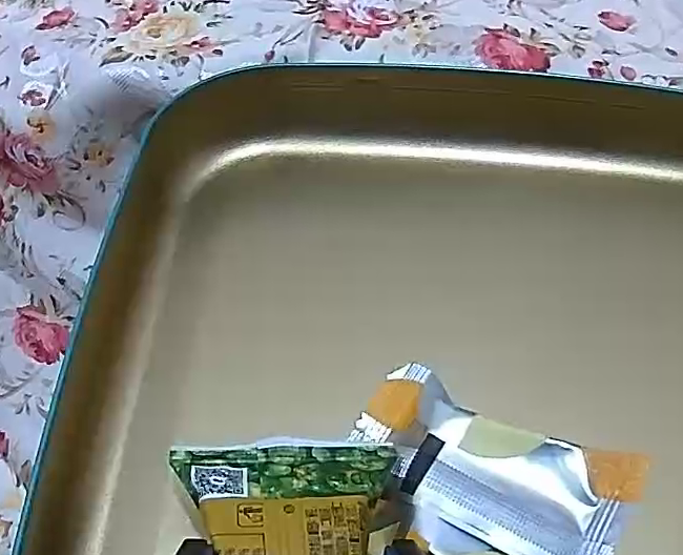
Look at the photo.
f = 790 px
I want to know how far the spot at pixel [441, 351] is from the camera. I need it in metres.
0.219 meters
From the spot at pixel [616, 87], how far is the spot at pixel [441, 351]? I need it in metres.
0.107 meters
How far are the spot at pixel [579, 52] and the spot at pixel [224, 83] from each other? I need it in metres.
0.124 meters
How far from the spot at pixel [538, 299] is the spot at pixel [204, 157]? I need it in metres.
0.117 meters
